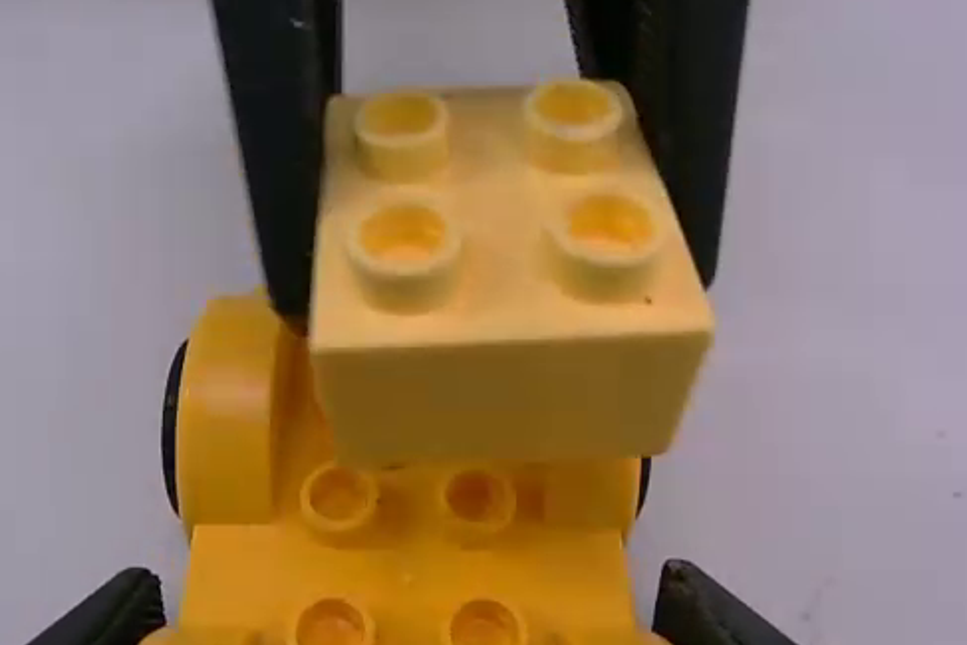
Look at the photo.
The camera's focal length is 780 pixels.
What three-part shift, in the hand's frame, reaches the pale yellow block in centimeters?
Right: 0.8 centimetres, then up: 4.9 centimetres, then back: 0.9 centimetres
